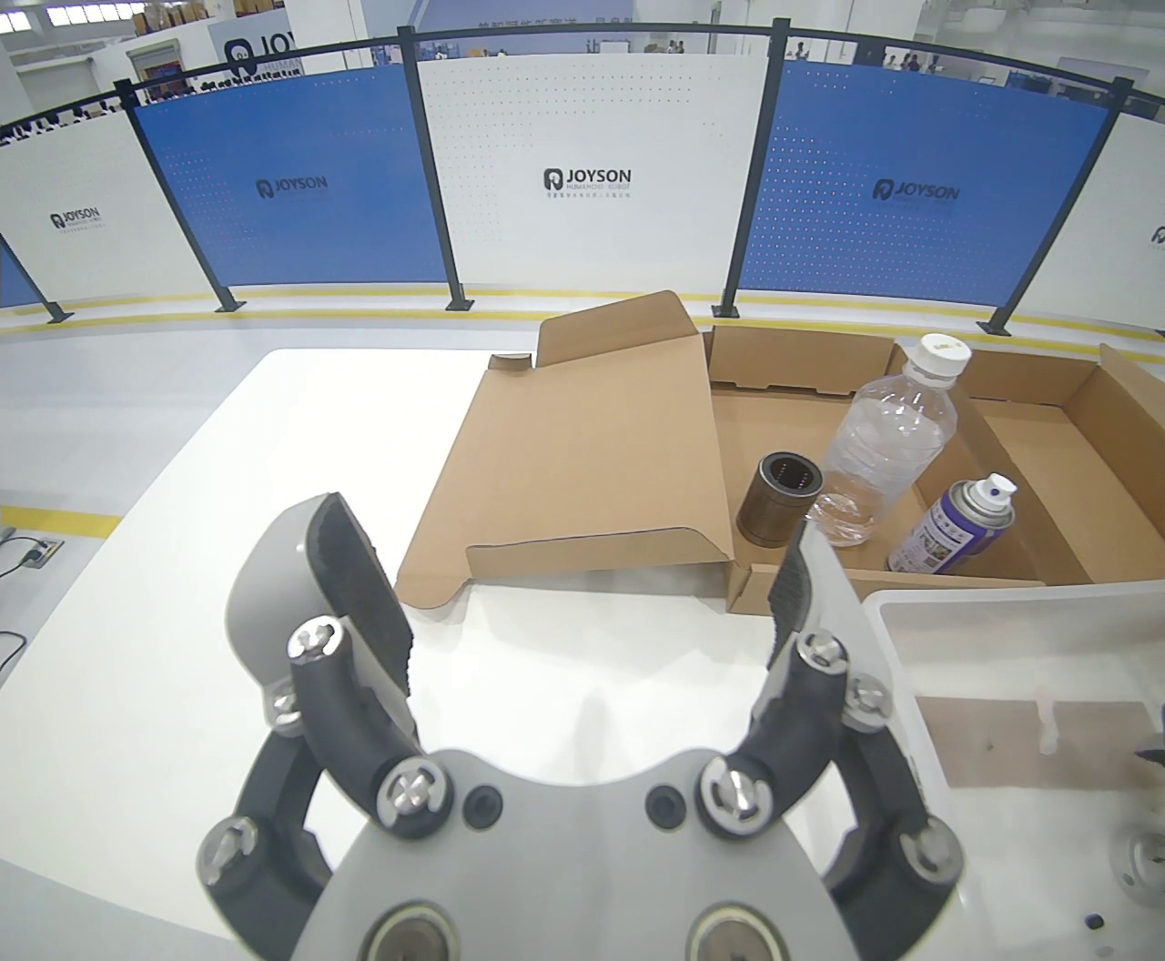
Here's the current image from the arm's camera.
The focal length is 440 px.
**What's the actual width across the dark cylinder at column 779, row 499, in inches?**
1.9 inches.

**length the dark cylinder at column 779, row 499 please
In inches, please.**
3.3 inches.

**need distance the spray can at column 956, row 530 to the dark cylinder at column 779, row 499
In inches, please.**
4.6 inches.

